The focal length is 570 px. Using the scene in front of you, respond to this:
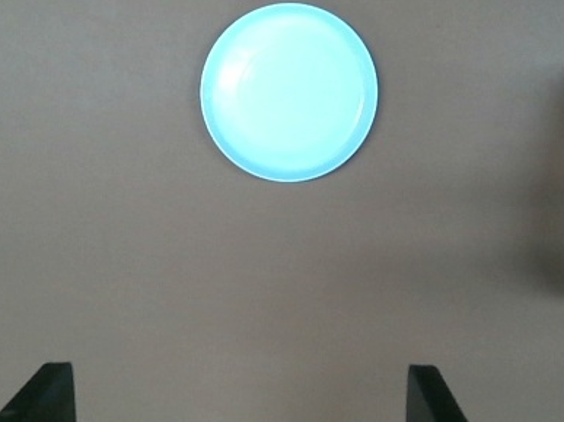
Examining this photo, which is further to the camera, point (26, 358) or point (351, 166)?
point (26, 358)

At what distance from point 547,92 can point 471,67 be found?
0.085m

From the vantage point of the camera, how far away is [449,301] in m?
0.638

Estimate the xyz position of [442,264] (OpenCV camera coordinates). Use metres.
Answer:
(0.178, 0.058, 0.631)

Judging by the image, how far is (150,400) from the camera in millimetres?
671

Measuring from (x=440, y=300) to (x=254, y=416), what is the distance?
255 mm

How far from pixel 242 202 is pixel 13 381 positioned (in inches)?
13.79

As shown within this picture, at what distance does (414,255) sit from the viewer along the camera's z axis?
2.068 ft

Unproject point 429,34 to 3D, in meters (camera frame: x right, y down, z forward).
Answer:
(0.155, -0.187, 0.589)

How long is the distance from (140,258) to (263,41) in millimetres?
277

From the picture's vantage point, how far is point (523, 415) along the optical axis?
0.658 m

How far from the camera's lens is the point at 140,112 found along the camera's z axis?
0.613 meters

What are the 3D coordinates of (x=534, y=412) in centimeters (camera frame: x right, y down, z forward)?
(28.9, 23.1, 65.7)

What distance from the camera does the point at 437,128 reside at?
60.5 cm

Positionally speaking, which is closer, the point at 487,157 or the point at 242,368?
the point at 487,157

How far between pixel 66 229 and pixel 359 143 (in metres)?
0.342

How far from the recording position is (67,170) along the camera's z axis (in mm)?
627

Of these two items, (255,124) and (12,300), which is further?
(12,300)

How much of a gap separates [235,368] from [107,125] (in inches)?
12.30

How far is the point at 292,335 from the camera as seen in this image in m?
0.651

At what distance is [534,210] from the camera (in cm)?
61.7
